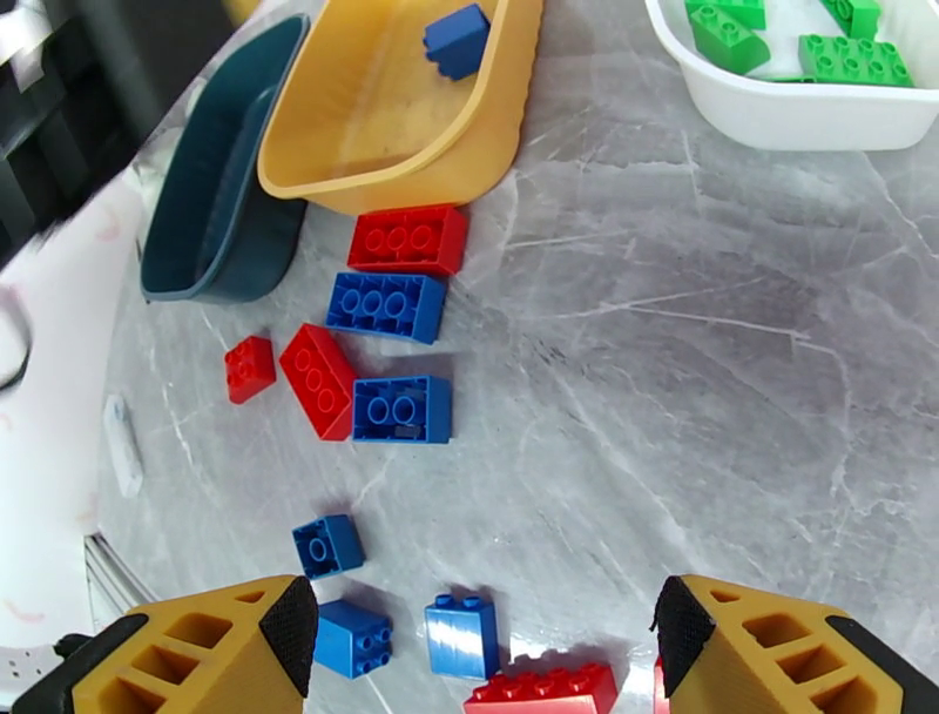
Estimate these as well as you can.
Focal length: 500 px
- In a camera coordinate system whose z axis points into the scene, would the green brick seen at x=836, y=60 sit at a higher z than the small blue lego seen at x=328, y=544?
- No
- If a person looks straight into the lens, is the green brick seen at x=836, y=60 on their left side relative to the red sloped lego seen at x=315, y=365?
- Yes
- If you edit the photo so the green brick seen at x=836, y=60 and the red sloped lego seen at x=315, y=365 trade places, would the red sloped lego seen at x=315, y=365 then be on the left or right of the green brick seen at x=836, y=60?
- Right
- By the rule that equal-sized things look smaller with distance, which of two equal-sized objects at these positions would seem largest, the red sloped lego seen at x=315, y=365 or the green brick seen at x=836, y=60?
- The green brick
